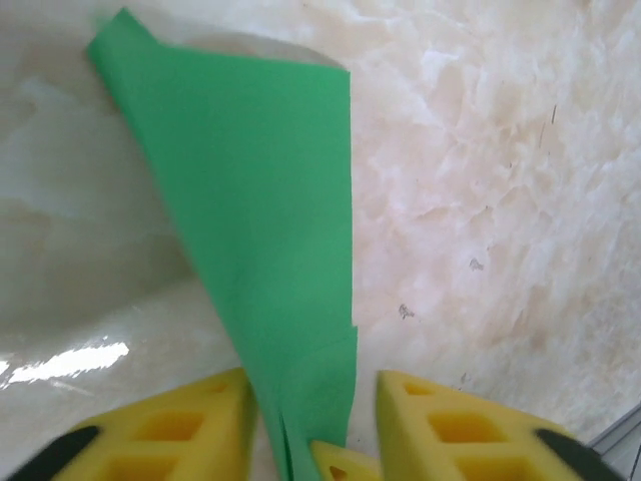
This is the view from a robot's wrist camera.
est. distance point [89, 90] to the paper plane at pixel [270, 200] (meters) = 0.057
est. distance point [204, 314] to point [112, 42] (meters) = 0.079
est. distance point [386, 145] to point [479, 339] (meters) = 0.139
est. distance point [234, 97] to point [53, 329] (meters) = 0.079
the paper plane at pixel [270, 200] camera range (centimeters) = 12.6
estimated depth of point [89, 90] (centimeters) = 9.4
